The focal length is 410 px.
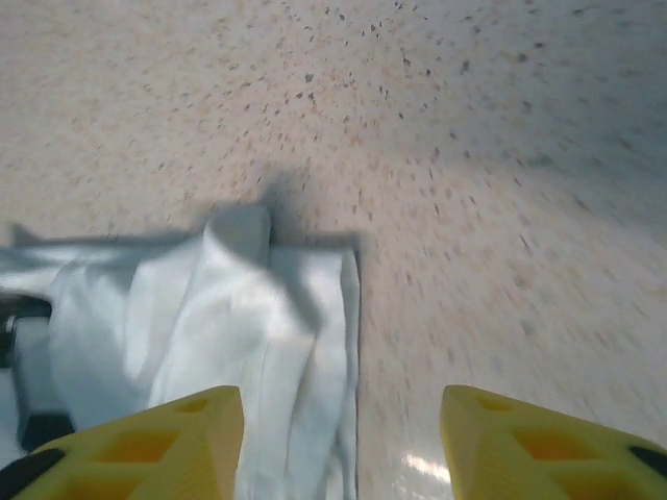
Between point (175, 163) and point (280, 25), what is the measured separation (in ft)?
0.316

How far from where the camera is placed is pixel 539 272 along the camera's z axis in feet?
0.483

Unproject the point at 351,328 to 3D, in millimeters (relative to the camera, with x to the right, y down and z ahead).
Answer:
(8, 34, 185)

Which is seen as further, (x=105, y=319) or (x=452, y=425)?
(x=105, y=319)

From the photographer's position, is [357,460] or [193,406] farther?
[357,460]

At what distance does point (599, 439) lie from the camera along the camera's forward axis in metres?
0.065

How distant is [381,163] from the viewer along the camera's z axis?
0.174m

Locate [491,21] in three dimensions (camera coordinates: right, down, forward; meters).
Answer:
(0.058, -0.087, 0.151)

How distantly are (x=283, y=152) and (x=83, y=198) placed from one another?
0.172m

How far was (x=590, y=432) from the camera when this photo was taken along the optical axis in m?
0.067

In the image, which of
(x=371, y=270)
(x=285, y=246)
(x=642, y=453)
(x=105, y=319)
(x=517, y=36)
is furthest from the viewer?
(x=105, y=319)

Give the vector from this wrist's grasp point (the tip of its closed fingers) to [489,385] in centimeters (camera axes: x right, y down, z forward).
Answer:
(5.8, 1.7, 6.5)

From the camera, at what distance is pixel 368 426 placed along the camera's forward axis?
0.184 m

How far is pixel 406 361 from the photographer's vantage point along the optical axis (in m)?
0.173

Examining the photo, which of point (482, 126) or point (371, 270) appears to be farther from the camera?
point (371, 270)

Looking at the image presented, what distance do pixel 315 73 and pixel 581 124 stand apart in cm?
11.3

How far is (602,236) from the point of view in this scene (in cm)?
13.7

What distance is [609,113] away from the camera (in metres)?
0.135

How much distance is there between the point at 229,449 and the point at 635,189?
14.4cm

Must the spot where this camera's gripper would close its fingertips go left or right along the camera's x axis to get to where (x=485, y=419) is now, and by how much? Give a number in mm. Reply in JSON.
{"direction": "right", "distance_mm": 25}

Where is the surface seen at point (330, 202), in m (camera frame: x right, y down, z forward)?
(-0.002, -0.024, 0.187)

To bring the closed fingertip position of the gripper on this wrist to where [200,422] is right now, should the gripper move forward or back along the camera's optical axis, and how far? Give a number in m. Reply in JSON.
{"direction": "back", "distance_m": 0.021}

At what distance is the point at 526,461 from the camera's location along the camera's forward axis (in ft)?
0.195

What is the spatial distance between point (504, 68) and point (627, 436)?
0.130 metres

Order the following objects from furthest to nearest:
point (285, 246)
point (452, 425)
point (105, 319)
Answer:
point (105, 319) > point (285, 246) > point (452, 425)

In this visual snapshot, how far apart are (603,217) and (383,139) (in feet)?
0.288

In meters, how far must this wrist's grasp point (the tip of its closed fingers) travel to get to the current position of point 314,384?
0.107
